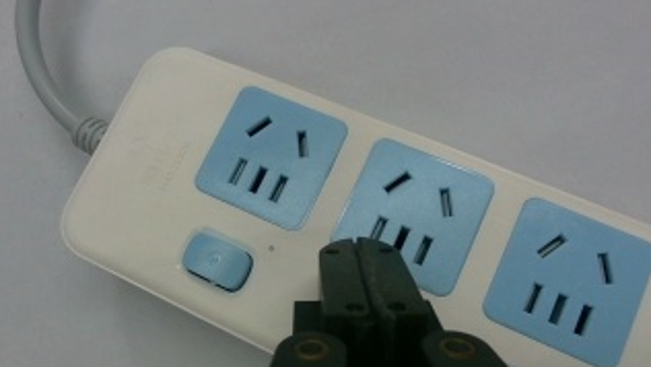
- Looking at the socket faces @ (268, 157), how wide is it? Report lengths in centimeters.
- approximately 3.3 centimeters
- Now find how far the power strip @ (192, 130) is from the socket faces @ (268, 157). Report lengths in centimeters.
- approximately 2.4 centimeters
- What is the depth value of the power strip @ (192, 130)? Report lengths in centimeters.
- approximately 12.8 centimeters
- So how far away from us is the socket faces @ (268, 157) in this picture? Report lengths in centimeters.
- approximately 12.4 centimeters
